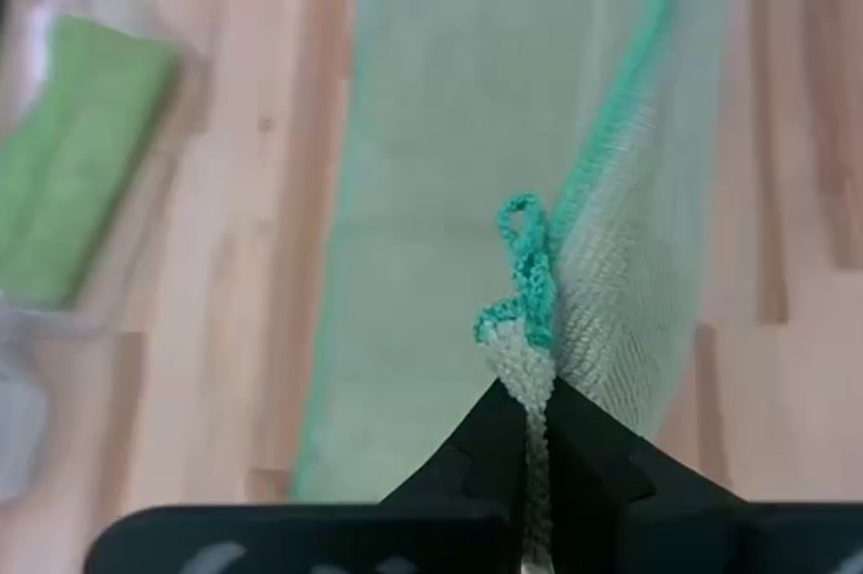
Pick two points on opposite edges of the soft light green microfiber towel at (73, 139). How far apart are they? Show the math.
Real size ≈ 20.7 cm
Opposite edges: (4, 291), (122, 33)
Size in pixels = √((122 − 4)² + (291 − 33)²) = 284 px
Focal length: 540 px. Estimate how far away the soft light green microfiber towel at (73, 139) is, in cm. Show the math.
Distance from the camera = focal length × real size ÷ size in pixels = 540 × 20.7 ÷ 284 = 39.4 cm
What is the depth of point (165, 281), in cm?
37.2
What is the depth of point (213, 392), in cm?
34.4
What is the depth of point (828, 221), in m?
0.26
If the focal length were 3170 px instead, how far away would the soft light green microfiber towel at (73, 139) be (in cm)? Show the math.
Distance from the camera = focal length × real size ÷ size in pixels = 3170 × 20.7 ÷ 284 = 231.1 cm
